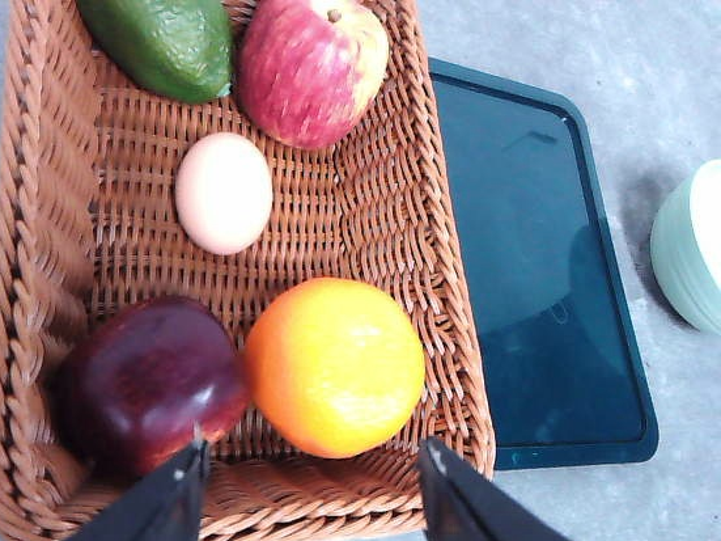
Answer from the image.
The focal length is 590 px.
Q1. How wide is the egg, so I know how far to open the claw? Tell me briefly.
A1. Around 4.4 cm across.

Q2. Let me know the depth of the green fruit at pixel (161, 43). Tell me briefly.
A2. 26.7 cm.

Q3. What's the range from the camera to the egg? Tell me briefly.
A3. 26.3 cm.

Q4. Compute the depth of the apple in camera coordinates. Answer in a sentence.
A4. The depth is 27.1 cm.

